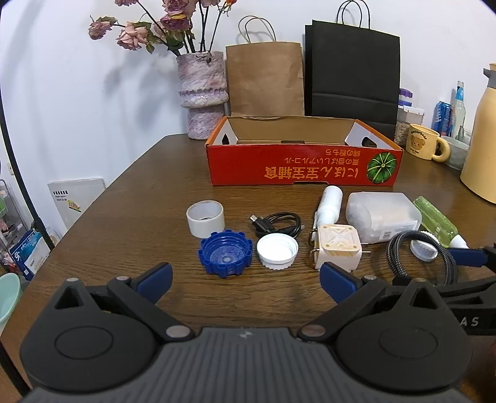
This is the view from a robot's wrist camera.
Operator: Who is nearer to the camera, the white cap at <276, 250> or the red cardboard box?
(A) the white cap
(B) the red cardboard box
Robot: (A) the white cap
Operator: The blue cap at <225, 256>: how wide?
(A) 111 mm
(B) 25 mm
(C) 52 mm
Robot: (C) 52 mm
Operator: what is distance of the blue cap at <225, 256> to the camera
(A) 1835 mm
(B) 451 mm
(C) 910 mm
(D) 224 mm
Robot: (D) 224 mm
